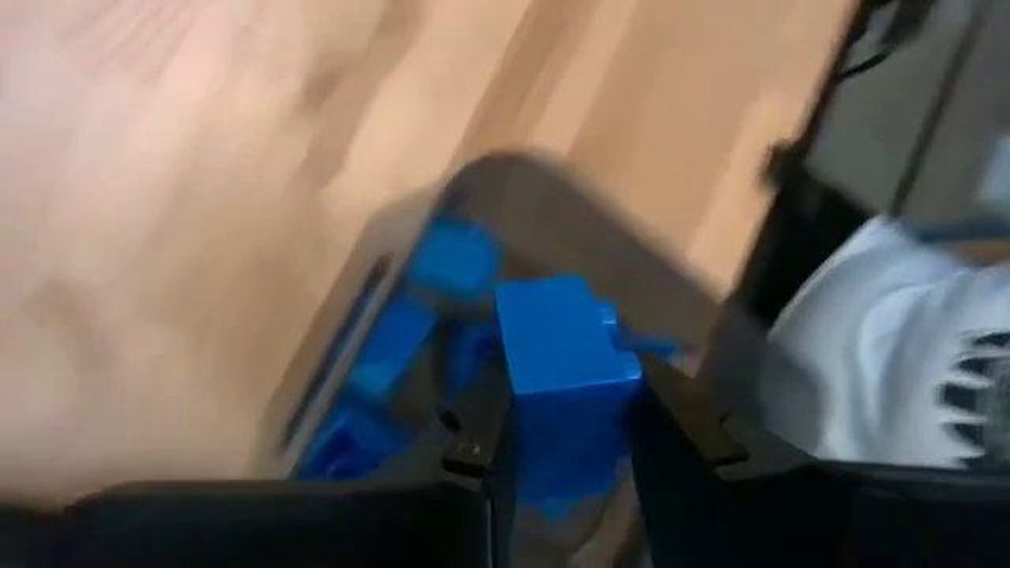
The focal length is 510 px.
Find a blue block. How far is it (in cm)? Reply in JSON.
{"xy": [576, 377], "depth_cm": 8.5}
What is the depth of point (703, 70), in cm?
26.5
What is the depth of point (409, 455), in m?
0.06
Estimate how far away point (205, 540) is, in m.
0.04
